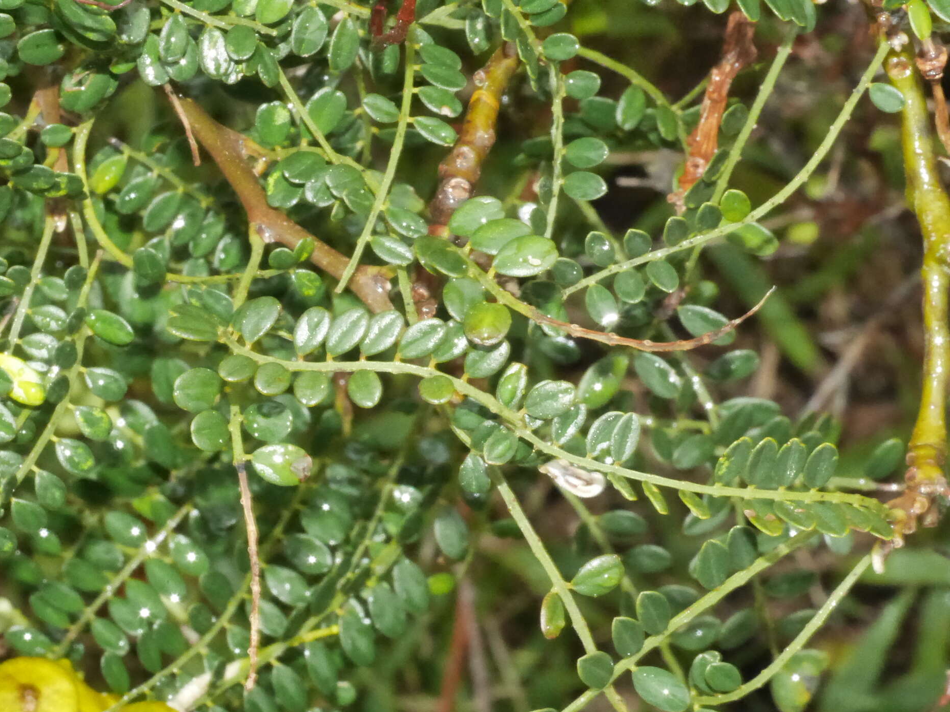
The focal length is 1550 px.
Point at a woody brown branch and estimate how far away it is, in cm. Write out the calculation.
Position in the image: (466, 159)
Edge pixels: (416, 310), (506, 43)
Size in pixels = sqrt((506 - 416)^2 + (310 - 43)^2) = 282 px
True size: about 4.9 cm
Distance from the camera = focal length * true size / size in pixels = 1550 * 4.9 / 282 = 26.9 cm
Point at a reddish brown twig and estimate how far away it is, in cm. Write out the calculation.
Position in the image: (648, 342)
Edge pixels: (532, 319), (763, 304)
Size in pixels = sqrt((763 - 532)^2 + (319 - 304)^2) = 231 px
True size: about 3.7 cm
Distance from the camera = focal length * true size / size in pixels = 1550 * 3.7 / 231 = 24.8 cm
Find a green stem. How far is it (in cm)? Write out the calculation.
Position in the image: (547, 446)
Edge pixels: (227, 336), (883, 509)
Size in pixels = sqrt((883 - 227)^2 + (509 - 336)^2) = 678 px
True size: about 10.7 cm
Distance from the camera = focal length * true size / size in pixels = 1550 * 10.7 / 678 = 24.5 cm
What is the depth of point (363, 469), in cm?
30.0
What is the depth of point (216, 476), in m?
0.29
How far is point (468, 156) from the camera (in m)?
0.27
